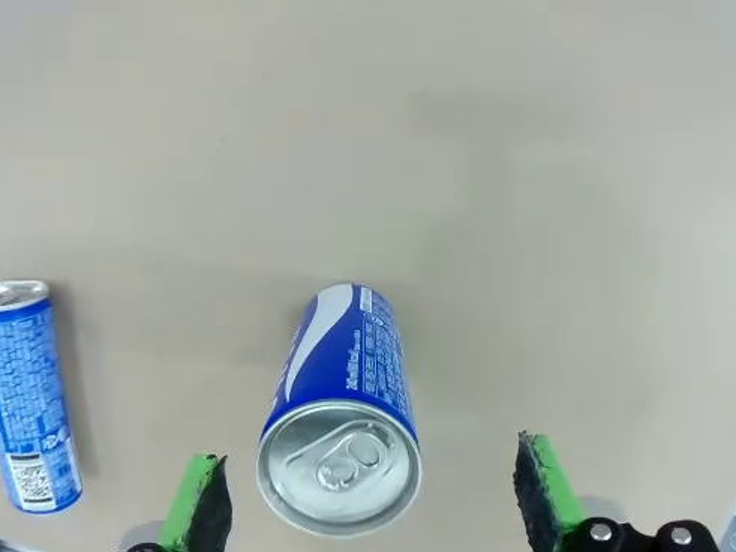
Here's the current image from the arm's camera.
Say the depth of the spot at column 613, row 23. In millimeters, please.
About 252 millimeters

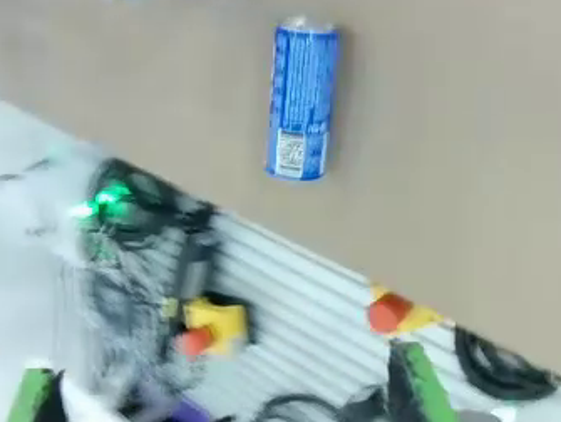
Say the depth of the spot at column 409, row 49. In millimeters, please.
About 461 millimeters

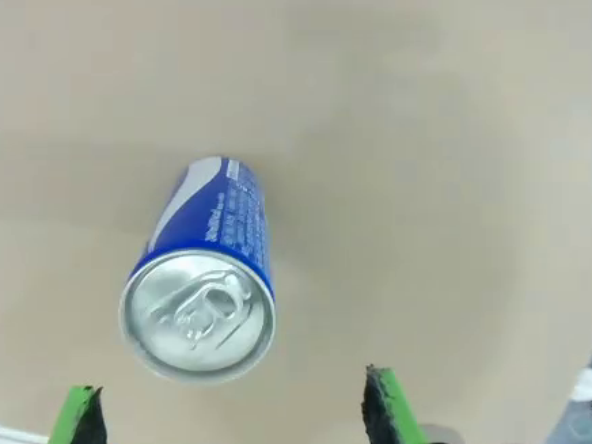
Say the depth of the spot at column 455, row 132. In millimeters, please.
About 284 millimeters

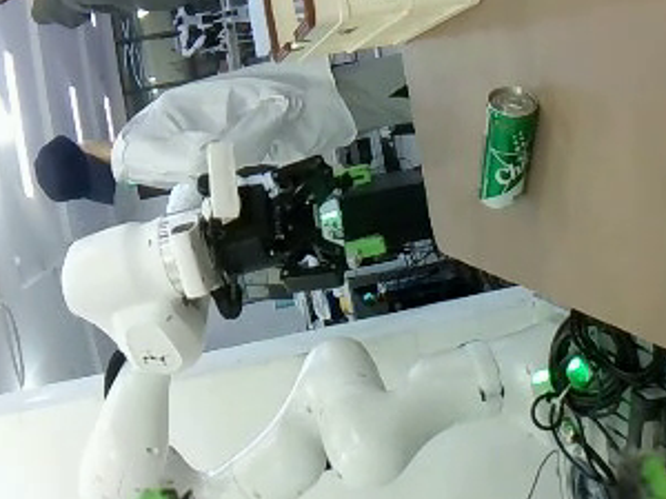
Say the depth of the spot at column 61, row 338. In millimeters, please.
About 4274 millimeters

